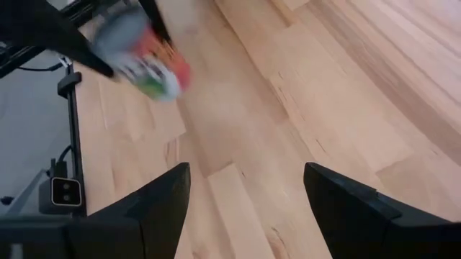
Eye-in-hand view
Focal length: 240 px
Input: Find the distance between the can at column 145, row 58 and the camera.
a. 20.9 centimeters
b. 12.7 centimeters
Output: a. 20.9 centimeters
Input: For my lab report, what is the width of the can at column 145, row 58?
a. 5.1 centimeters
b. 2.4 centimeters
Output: a. 5.1 centimeters
